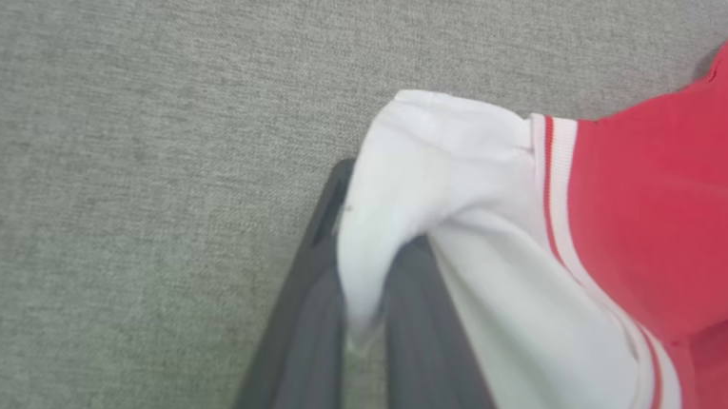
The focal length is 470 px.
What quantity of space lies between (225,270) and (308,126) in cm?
5.2

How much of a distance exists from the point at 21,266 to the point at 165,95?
6.1 cm

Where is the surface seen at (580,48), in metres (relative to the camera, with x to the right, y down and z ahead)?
(0.091, -0.066, 0.185)

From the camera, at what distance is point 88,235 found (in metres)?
0.136

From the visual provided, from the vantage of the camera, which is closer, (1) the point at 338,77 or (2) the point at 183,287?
(2) the point at 183,287

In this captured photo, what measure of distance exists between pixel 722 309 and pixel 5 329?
0.211m

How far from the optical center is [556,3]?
0.190 metres

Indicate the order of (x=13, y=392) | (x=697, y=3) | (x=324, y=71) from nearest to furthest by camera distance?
(x=13, y=392) → (x=324, y=71) → (x=697, y=3)

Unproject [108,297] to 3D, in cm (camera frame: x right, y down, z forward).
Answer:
(-6.9, 2.5, 13.4)

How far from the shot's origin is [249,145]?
149 millimetres

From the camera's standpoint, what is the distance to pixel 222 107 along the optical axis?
0.493ft

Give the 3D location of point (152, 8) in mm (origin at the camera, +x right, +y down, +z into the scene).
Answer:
(-72, -67, 155)

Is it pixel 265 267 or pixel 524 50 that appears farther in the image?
pixel 524 50

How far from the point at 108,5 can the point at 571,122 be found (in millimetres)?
168

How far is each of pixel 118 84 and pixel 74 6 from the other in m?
0.034

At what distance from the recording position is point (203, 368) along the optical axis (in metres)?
0.134

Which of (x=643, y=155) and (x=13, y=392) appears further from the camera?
(x=643, y=155)

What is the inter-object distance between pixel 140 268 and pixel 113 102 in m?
0.052

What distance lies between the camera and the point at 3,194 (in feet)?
0.439

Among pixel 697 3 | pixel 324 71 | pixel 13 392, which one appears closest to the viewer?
pixel 13 392

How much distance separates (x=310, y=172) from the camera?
0.498 feet

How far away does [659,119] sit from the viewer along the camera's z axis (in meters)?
0.180

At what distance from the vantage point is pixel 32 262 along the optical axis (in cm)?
13.3
